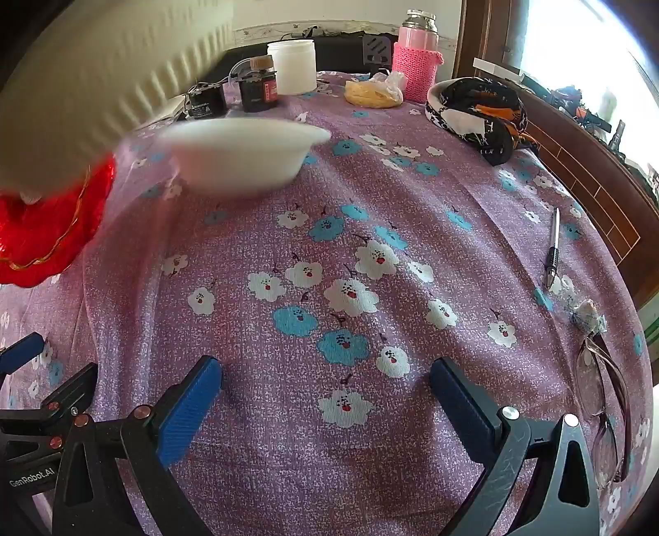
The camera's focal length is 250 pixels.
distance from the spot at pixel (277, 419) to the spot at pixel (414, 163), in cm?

The estimated distance from the spot at pixel (414, 163) to the spot at pixel (277, 419) is 25.0 cm.

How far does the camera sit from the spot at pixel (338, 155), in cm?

Judging by eye, the spot at pixel (338, 155) is 23.1 cm from the camera.

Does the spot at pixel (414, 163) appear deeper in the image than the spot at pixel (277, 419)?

Yep.

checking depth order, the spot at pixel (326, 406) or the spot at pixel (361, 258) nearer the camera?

For the spot at pixel (326, 406) versus the spot at pixel (361, 258), closer to the camera is the spot at pixel (326, 406).

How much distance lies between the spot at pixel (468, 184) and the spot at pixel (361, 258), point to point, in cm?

The direct distance between the spot at pixel (468, 184) and the spot at pixel (361, 258) works out to 15.1 cm.

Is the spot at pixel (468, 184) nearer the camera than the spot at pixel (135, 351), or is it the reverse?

From the camera's viewpoint, the closer of the spot at pixel (468, 184) and the spot at pixel (135, 351) is the spot at pixel (135, 351).

